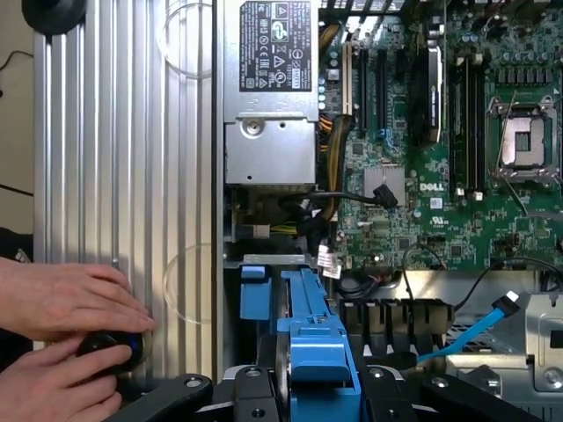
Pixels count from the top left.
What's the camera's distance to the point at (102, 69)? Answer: Around 16.5 in.
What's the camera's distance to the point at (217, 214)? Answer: Around 9.4 in.
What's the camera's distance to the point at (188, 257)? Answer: Around 16.4 in.
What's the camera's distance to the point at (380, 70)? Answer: Around 15.1 in.
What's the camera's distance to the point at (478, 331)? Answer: Around 10.7 in.
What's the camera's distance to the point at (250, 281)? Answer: Around 9.9 in.
